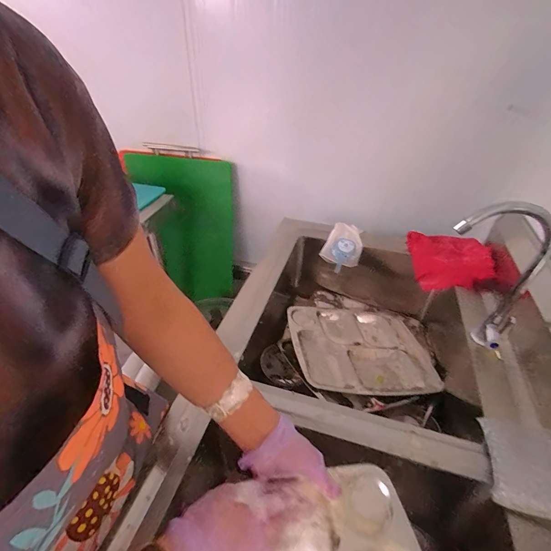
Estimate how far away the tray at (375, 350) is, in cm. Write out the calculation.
Endpoints: (293, 347), (430, 357)
Actual size ~ 32.7 cm
Apparent size = sqrt((430 - 293)**2 + (357 - 347)**2) = 137 px
Focal length ~ 320 px
Depth = focal length * actual size / apparent size = 320 * 32.7 / 137 = 76.4 cm
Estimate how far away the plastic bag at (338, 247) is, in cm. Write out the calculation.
Endpoints: (357, 228), (334, 272)
Actual size ~ 13.9 cm
Apparent size = sqrt((357 - 334)**2 + (272 - 228)**2) = 50 px
Depth = focal length * actual size / apparent size = 320 * 13.9 / 50 = 89.0 cm
